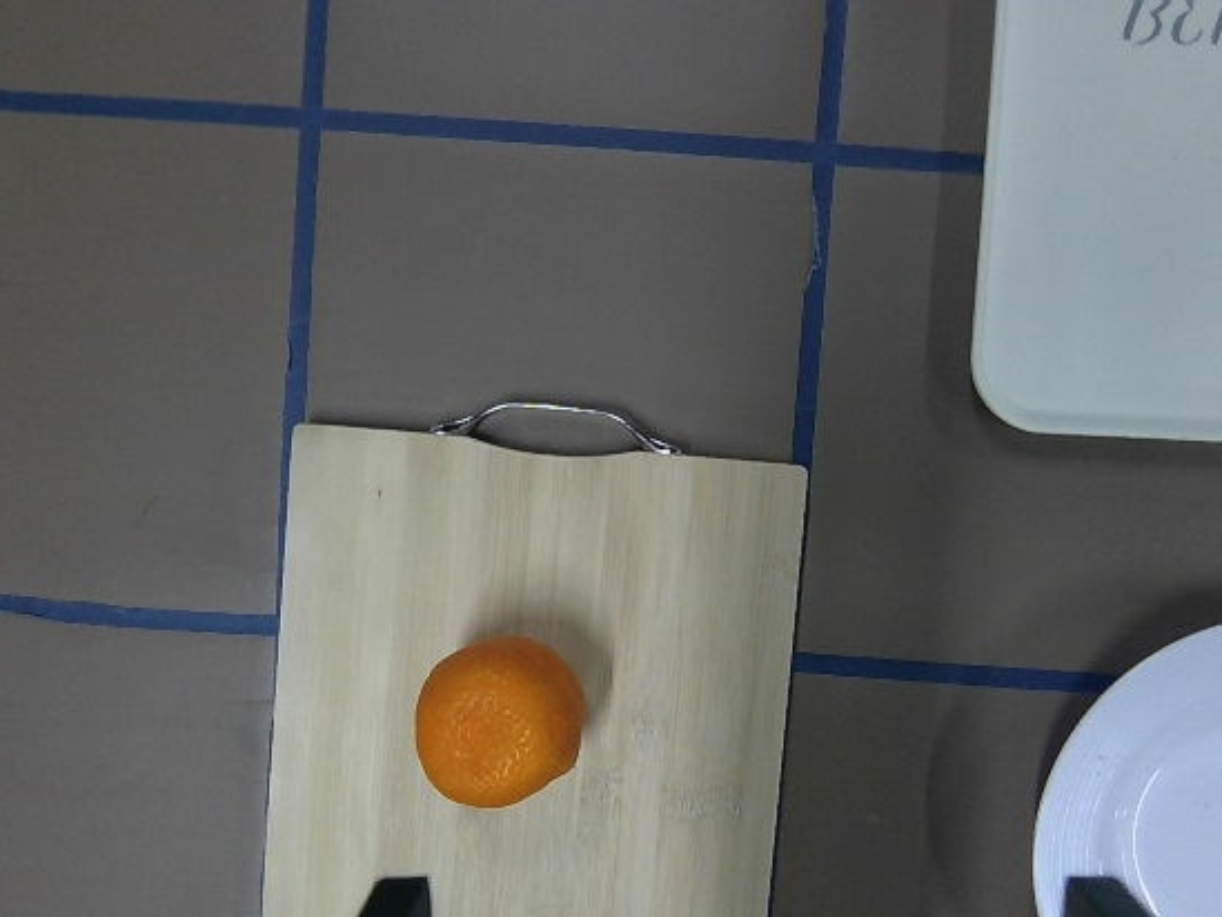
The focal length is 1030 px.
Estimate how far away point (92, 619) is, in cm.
50.5
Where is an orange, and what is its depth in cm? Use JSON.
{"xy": [501, 722], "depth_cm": 42.1}
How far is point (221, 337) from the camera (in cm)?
49.5
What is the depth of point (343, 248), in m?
0.491
